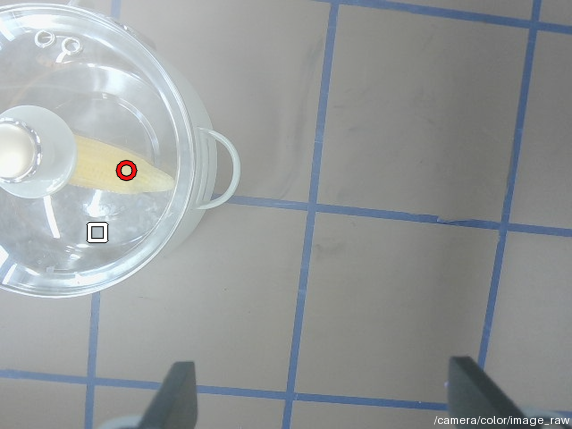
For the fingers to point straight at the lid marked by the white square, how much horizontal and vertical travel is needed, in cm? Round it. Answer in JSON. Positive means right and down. {"right_cm": -20, "down_cm": -2}
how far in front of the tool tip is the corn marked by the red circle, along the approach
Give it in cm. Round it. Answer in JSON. {"value_cm": 24}
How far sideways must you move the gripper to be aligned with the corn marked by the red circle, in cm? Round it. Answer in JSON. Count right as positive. {"right_cm": -17}
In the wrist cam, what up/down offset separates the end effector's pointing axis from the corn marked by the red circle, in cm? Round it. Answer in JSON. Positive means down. {"down_cm": -8}
